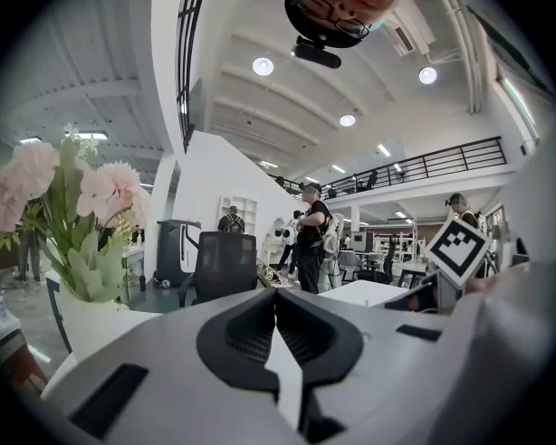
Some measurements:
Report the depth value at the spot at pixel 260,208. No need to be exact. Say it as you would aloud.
fourteen feet
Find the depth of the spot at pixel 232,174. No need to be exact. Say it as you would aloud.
twelve feet
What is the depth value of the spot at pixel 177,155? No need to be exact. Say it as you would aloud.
eight feet
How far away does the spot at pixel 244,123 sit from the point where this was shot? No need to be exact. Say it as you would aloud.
twenty feet
